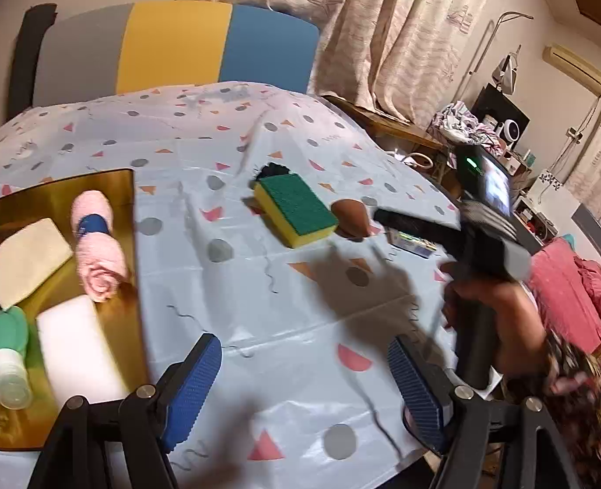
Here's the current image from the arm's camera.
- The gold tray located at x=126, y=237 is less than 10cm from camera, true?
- no
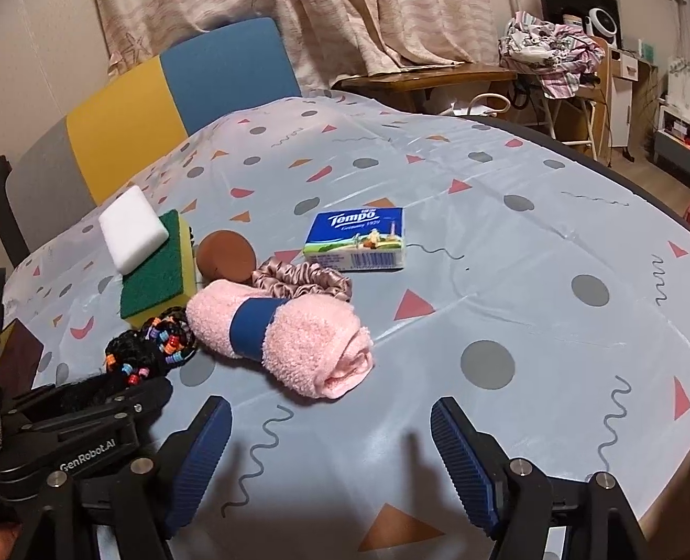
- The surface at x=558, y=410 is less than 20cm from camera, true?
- yes
